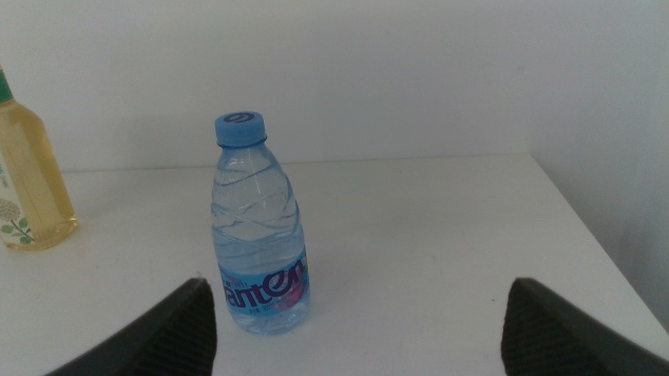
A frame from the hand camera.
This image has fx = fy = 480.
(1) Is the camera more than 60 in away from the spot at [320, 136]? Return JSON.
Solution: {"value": false}
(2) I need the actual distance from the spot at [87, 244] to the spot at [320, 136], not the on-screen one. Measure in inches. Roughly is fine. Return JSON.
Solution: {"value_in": 12}
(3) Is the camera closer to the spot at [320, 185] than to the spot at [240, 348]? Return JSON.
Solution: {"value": false}
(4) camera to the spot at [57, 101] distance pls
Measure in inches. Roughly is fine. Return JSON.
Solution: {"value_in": 25}
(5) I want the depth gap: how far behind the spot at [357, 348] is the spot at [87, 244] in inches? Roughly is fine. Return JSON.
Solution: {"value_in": 6}
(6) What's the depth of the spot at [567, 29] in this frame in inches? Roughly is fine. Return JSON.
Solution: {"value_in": 22}
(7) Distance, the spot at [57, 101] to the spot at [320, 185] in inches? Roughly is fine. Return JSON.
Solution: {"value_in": 15}
